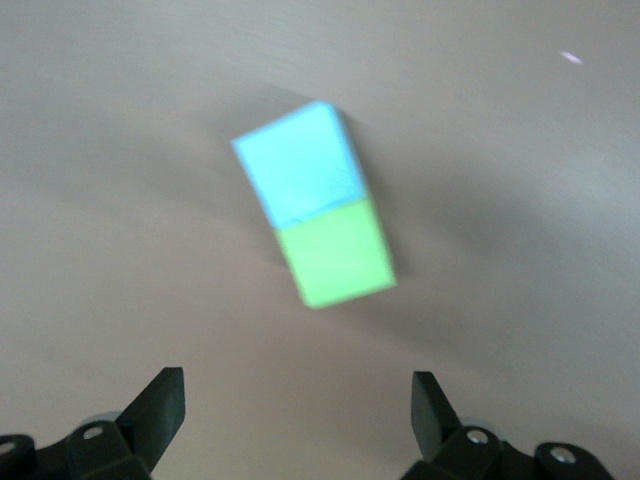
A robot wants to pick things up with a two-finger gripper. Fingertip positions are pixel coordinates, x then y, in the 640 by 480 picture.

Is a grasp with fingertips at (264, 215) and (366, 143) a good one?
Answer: Yes

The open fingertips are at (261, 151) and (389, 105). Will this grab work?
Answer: No

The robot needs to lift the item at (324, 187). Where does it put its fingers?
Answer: [[270, 223], [378, 182]]

